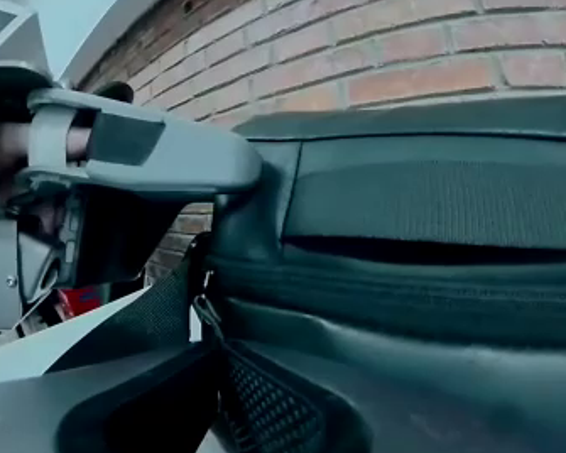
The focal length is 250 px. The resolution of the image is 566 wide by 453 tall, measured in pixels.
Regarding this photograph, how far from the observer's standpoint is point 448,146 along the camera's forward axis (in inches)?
3.42

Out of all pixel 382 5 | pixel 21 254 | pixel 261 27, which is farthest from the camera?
pixel 261 27

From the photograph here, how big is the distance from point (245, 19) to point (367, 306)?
0.587 m

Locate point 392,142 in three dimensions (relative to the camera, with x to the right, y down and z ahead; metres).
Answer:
(0.044, -0.032, 0.098)

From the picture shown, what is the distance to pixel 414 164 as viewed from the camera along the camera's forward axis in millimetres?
90

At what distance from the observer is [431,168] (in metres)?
0.085

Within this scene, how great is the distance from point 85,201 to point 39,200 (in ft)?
0.081

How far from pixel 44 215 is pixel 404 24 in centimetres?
50.4

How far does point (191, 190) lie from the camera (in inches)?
3.98

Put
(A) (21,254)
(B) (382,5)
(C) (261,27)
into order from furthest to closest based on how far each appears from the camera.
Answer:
(C) (261,27) → (B) (382,5) → (A) (21,254)

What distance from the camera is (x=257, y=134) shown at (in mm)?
133

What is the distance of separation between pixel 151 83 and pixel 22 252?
75.5cm

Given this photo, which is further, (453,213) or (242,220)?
(242,220)

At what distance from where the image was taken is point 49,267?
88 millimetres

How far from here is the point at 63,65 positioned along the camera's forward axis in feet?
2.129

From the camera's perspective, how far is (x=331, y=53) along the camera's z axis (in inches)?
15.51

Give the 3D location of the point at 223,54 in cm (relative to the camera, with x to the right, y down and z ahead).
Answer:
(-11.9, -38.6, 49.2)

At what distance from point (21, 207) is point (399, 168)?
16.8cm

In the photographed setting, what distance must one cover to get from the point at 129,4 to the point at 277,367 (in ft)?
2.779

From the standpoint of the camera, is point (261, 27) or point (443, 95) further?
point (261, 27)

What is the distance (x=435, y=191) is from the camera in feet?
0.269

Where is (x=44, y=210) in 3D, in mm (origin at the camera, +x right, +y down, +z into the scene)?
(-124, -8, 98)
